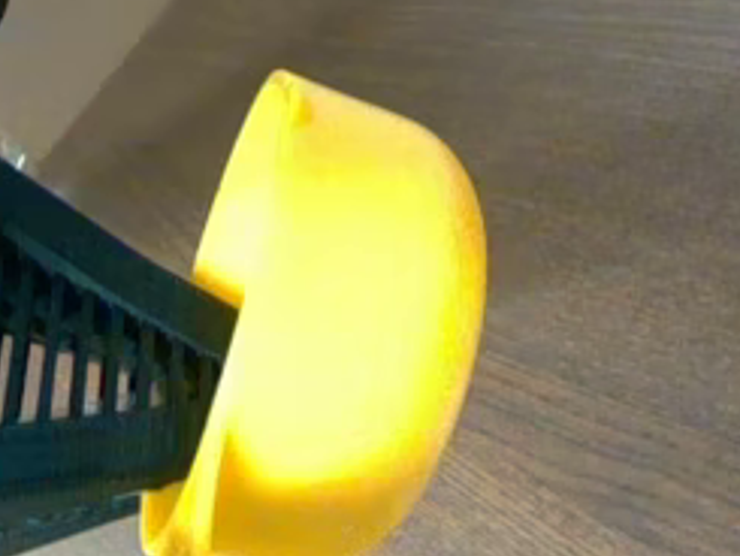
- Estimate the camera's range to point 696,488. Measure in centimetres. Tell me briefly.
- Relative to the camera, point 696,488 sits at a depth of 31.3 cm.
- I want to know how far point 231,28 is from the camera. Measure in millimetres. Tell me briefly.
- Along the camera's viewing axis, point 231,28 is 743 mm out.
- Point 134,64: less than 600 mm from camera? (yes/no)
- No.
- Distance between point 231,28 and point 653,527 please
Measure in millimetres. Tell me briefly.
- Straight-line distance, point 231,28 to point 653,527: 538 mm.
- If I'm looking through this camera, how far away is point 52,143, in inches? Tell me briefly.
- Point 52,143 has a depth from the camera of 32.9 in.
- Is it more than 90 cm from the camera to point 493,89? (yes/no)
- No.
